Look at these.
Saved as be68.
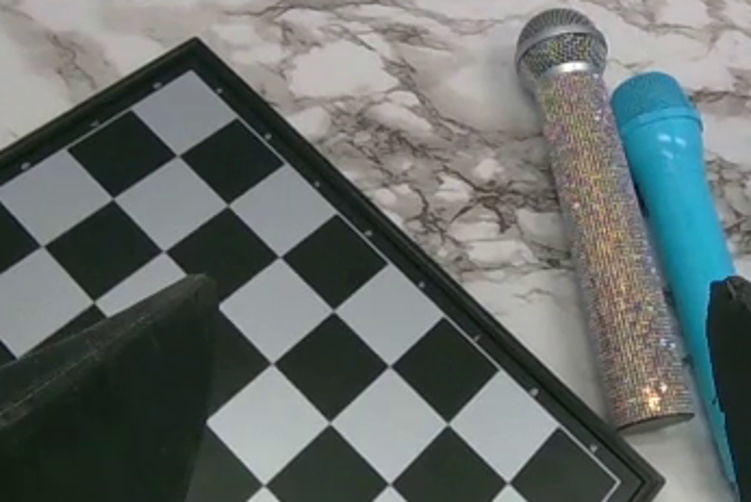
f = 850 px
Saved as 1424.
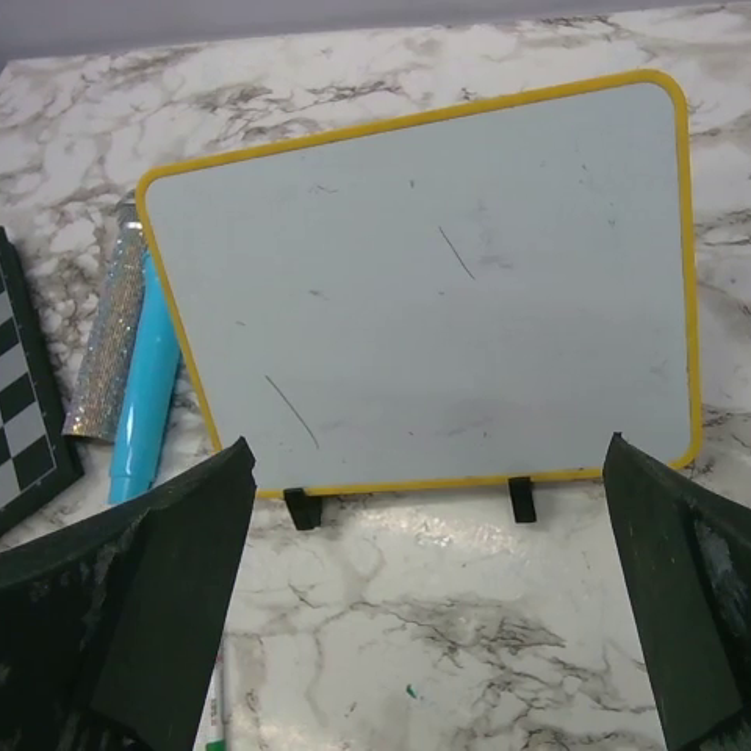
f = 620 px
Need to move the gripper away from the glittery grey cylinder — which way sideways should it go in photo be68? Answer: Left
